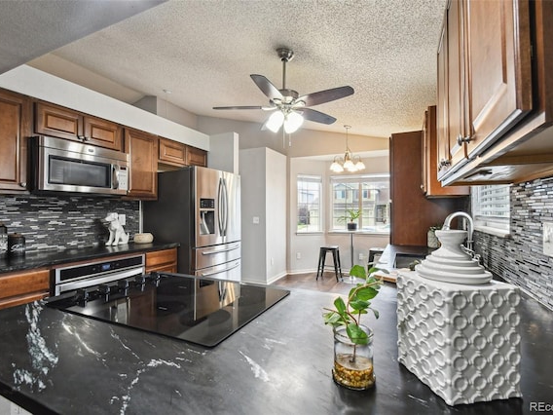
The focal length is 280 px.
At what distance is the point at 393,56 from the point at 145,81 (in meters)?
2.82

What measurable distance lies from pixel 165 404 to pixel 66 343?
0.48 meters

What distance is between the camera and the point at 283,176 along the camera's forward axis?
17.5 feet

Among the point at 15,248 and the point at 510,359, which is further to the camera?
the point at 15,248

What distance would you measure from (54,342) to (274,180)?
168 inches

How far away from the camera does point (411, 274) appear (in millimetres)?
625

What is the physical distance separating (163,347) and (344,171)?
535cm

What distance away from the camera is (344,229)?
5.80 metres

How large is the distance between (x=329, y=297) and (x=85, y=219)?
2.87 metres

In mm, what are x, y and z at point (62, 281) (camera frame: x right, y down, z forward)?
(-1597, 550, 2120)

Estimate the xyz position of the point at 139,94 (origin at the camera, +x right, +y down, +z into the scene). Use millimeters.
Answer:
(-1903, -1570, 3928)

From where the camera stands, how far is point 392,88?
106 inches

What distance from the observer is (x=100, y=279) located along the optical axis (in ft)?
7.77

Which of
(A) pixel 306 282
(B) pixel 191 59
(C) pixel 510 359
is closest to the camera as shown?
(C) pixel 510 359

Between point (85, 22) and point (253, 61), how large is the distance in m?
1.61

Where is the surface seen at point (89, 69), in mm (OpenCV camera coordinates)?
(-2130, -1570, 3217)

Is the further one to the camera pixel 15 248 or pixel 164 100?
pixel 164 100

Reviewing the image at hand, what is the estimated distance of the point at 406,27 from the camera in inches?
70.5

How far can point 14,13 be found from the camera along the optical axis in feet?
4.18

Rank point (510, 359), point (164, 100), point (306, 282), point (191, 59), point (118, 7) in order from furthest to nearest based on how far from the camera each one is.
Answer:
point (306, 282)
point (164, 100)
point (191, 59)
point (118, 7)
point (510, 359)

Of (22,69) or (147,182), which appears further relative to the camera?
(147,182)

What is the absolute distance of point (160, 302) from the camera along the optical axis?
119 centimetres

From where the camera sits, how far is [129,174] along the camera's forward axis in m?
3.02
